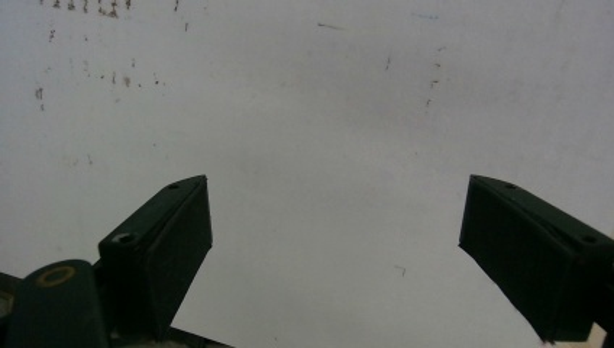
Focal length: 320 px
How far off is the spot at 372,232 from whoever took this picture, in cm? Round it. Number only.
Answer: 20
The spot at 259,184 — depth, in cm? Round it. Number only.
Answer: 21
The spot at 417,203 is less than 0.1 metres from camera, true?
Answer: No
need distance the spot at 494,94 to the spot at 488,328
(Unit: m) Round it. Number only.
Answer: 0.15
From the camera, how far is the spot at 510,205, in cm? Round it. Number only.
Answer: 8
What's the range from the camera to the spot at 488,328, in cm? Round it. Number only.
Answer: 20
